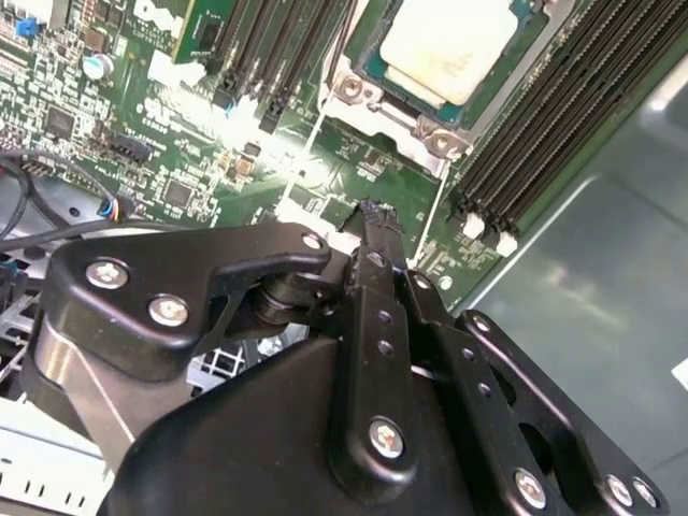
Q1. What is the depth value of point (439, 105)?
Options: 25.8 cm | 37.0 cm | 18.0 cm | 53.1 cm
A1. 18.0 cm

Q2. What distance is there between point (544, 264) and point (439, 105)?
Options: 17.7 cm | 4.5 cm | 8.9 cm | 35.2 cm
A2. 8.9 cm

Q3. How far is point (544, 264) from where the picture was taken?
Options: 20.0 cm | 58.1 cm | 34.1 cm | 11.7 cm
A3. 20.0 cm

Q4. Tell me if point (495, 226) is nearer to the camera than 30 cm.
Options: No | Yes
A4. Yes

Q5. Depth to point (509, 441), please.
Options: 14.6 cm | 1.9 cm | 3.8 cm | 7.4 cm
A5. 7.4 cm

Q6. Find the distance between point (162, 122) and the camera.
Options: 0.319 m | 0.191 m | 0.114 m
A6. 0.191 m

